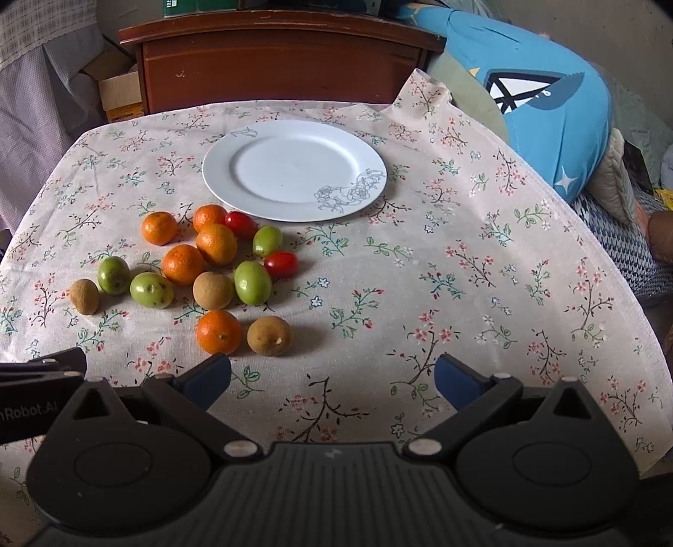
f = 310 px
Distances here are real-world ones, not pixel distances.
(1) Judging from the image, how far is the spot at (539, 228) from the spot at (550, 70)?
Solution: 17.2 cm
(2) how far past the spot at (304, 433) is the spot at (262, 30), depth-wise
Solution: The spot at (262, 30) sits 15.5 cm further back.
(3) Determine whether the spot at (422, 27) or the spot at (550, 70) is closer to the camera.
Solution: I'd say the spot at (550, 70).
